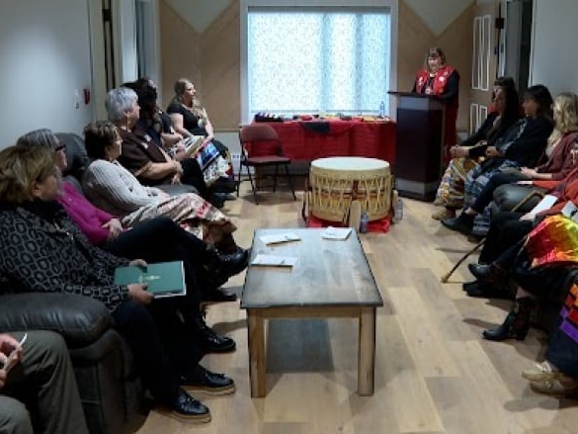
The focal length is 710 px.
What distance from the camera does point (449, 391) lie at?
316 centimetres

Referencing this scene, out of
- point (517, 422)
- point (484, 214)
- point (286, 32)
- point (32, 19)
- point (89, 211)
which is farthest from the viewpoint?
point (286, 32)

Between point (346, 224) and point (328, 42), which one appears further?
point (328, 42)

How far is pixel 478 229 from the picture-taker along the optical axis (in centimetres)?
531

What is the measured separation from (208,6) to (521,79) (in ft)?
11.9

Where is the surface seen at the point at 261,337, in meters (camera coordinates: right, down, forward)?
(-0.12, 0.52, 3.07)

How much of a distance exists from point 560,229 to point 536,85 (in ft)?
9.52

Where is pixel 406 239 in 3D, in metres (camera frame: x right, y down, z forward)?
(0.94, 0.18, 5.68)

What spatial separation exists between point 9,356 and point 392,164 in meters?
6.11

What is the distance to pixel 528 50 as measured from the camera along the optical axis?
6.83 m

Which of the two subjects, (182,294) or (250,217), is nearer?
(182,294)

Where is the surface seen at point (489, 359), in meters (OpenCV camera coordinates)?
(0.99, 0.71, 3.49)

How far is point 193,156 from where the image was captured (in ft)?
20.0

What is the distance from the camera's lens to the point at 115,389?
2.71 meters

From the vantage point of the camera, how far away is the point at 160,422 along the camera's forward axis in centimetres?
296

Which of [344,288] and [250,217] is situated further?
[250,217]

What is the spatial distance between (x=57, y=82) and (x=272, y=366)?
2.54 m

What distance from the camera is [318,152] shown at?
308 inches

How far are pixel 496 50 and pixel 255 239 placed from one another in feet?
15.0

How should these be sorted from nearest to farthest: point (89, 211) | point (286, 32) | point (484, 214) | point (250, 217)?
point (89, 211), point (484, 214), point (250, 217), point (286, 32)

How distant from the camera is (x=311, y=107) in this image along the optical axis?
8.54 metres

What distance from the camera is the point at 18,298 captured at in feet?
8.67

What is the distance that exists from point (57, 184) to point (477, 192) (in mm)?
3684
